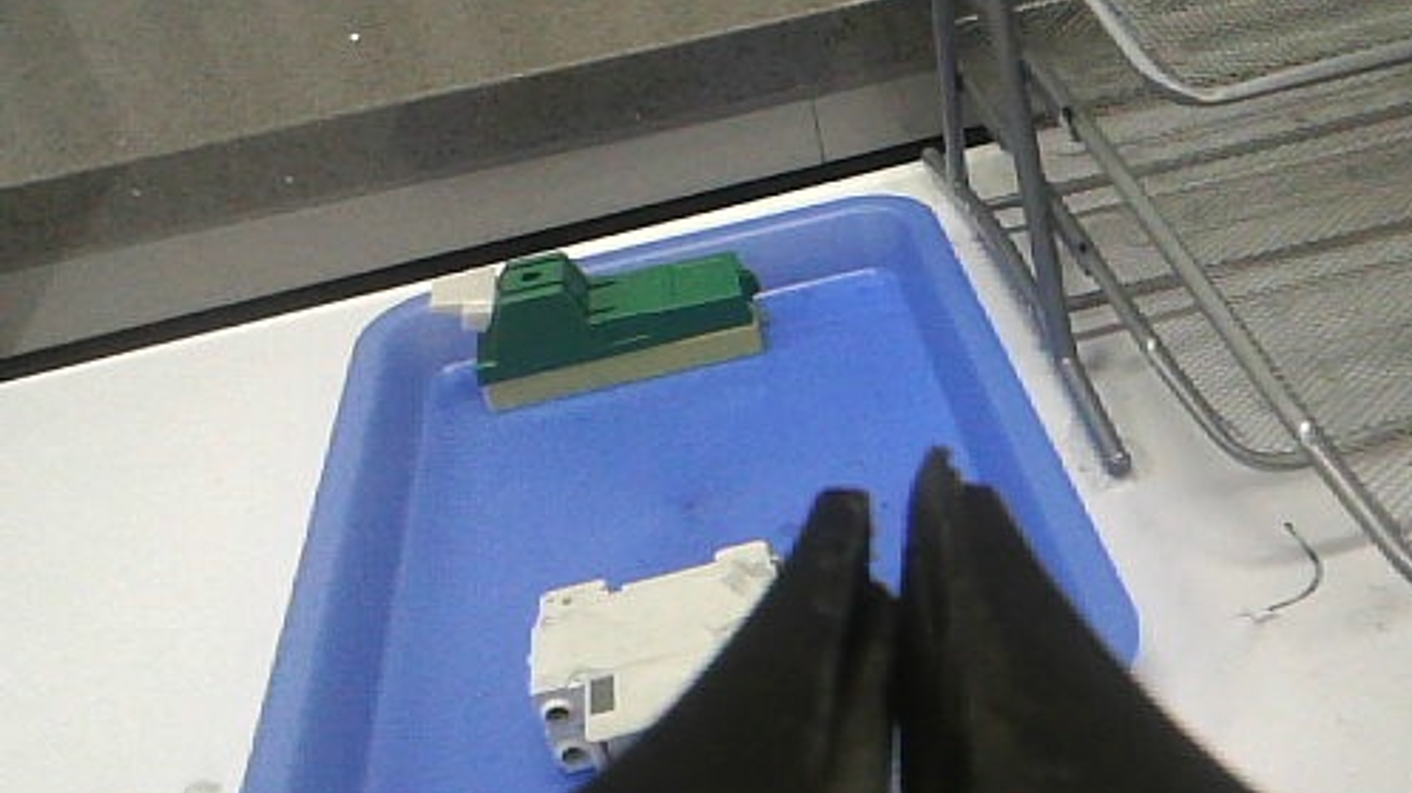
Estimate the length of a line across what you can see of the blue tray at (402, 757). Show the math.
Physical span ≈ 26.2 cm
Edge pixels: (278, 643), (1025, 394)
Span in the image = √((1025 - 278)² + (643 - 394)²) = 787 px
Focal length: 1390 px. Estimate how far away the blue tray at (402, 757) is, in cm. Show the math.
Depth = focal length · physical span / span in the image = 1390 · 26.2 / 787 = 46.3 cm
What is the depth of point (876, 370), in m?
0.58
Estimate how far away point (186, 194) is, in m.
0.66
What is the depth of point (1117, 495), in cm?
49.8
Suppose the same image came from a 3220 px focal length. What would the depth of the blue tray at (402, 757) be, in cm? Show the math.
Depth = focal length · physical span / span in the image = 3220 · 26.2 / 787 = 107.2 cm
